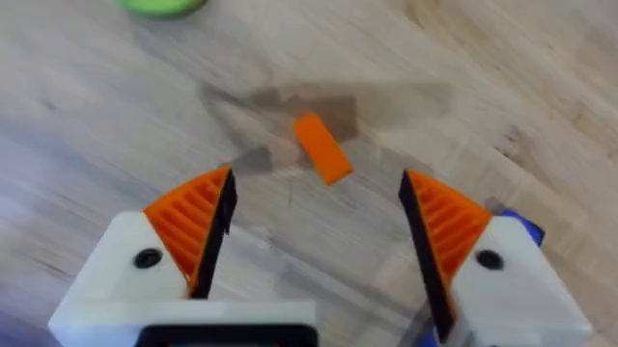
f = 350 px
what's the gap in depth from pixel (140, 66) to pixel (410, 299)
Reply in plain English. -> I'd say 0.060 m.
Could you check which is nearer to the camera, pixel (129, 97) or pixel (562, 194)? Reply in plain English. -> Closer: pixel (129, 97)
Work out how far pixel (30, 170) is from the camera's viewpoint. Reply in plain English. -> 0.284 m from the camera.
Based on this photo, what's the distance between pixel (140, 66) and pixel (343, 245)? Reply in plain English. -> Looks like 0.230 m.
So how far away from us is pixel (213, 18) in this picture? Reply in plain English. -> 0.284 m.
